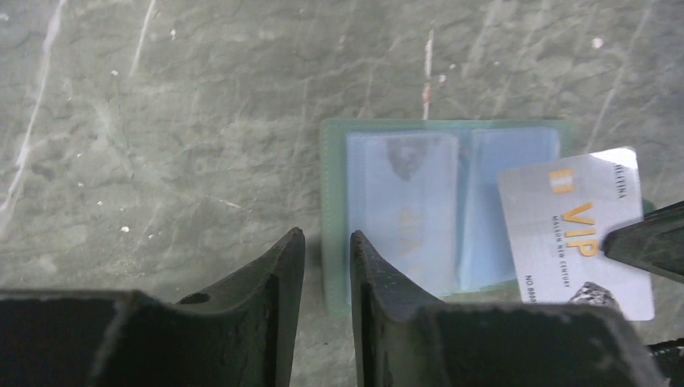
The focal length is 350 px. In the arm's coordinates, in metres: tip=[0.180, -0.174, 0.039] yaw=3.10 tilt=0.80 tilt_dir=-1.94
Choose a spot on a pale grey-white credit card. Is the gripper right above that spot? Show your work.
Pale grey-white credit card: at (571, 197)
Spot straight below the gripper: (308, 220)
Gap right in the picture: about 0.112 m
Gap up in the picture: about 0.016 m
Picture right, in the arm's axes = (cos(yaw), sin(yaw)) = (cos(3.10), sin(3.10)) = (-0.999, 0.042)
Picture up, in the arm's axes = (-sin(yaw), cos(yaw)) = (-0.042, -0.999)
Move = gap right * picture right + gap up * picture up = 0.112 * (-0.999, 0.042) + 0.016 * (-0.042, -0.999) = (-0.113, -0.011) m
Goal = tip + move = (0.180, -0.174) + (-0.113, -0.011) = (0.067, -0.185) m
Distance to move = sqrt((-0.113)^2 + (-0.011)^2) = 0.114 m
Lined up (within 0.02 m)? 0.114 >= 0.02, so no
